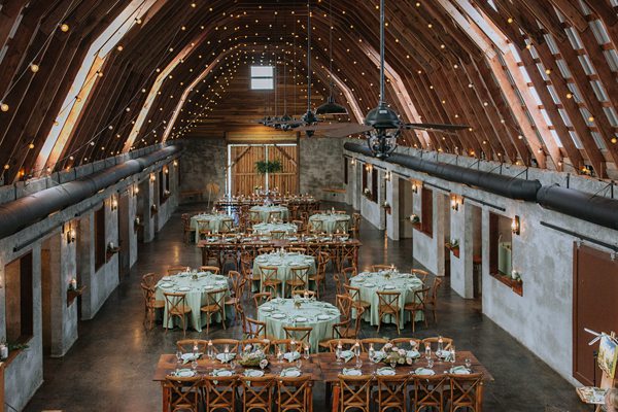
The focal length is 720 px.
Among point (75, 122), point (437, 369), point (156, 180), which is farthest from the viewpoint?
point (156, 180)

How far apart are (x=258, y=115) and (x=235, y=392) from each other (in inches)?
1072

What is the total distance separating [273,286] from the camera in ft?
54.9

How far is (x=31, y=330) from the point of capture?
11352 mm

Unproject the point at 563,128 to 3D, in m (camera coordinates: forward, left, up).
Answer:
(11.19, -3.97, 1.21)

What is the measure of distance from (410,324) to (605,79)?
7539 mm

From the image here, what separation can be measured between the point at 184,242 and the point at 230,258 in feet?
14.0

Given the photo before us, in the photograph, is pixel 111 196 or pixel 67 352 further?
pixel 111 196

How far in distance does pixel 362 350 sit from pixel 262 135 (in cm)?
2679

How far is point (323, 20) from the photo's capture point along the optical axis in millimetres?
20812

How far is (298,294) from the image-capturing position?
14.0 m

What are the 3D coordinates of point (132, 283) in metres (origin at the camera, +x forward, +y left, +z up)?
(18.94, 4.65, -2.05)

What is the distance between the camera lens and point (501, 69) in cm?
1238

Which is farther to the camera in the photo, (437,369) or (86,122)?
(86,122)

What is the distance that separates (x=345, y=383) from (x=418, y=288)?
5.87 m

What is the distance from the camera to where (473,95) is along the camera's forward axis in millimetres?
14344

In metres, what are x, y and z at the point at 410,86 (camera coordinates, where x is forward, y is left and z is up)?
(17.88, -2.52, 2.98)

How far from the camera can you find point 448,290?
1811 cm

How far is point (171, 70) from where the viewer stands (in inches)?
744

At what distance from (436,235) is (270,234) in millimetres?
4924

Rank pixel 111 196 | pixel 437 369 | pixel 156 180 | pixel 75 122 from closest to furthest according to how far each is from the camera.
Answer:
1. pixel 437 369
2. pixel 75 122
3. pixel 111 196
4. pixel 156 180

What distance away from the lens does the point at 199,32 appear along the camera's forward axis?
19.4 meters

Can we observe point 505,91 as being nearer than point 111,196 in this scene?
Yes
